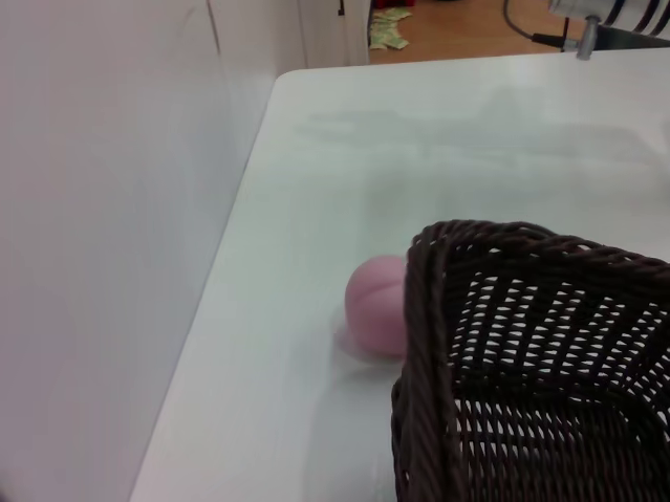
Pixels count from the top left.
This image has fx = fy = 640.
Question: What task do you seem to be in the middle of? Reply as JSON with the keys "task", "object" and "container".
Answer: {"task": "probably placing the object into the container", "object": "pink peach-like fruit", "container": "dark brown woven basket"}

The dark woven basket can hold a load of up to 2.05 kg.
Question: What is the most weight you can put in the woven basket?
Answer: 2.05 kg

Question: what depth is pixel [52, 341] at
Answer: Measured from the camera, pixel [52, 341] is 29.1 centimeters away.

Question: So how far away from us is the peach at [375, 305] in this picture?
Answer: Looking through the camera, the peach at [375, 305] is about 40.1 centimeters away.

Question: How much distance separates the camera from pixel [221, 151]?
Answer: Relative to the camera, pixel [221, 151] sits at a depth of 54.9 centimeters.

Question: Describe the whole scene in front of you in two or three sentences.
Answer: A white tabletop holds a dark brown woven basket at the lower right, with a pink peach-like object partly behind its left edge. A plain pale panel runs along the left side, and soft shadows fall across the table. Beyond the far edge there is an orange-brown floor, a dark cable and part of a white, cylindrical piece of equipment.

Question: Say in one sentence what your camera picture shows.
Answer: A pink, rounded peach-like object sits on a white tabletop, partly hidden behind a dark brown woven basket.

